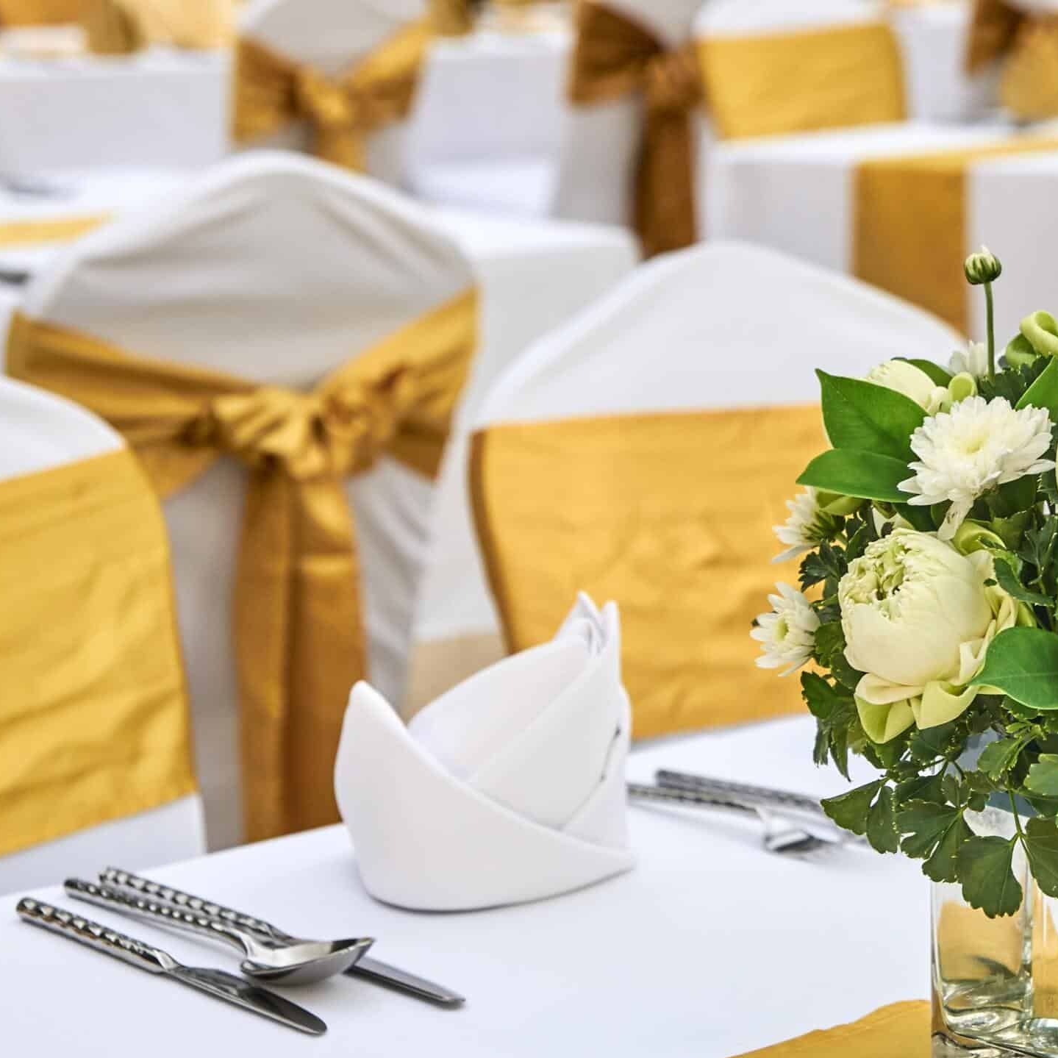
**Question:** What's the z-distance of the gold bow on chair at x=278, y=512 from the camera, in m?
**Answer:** Estimated at 2.29 m.

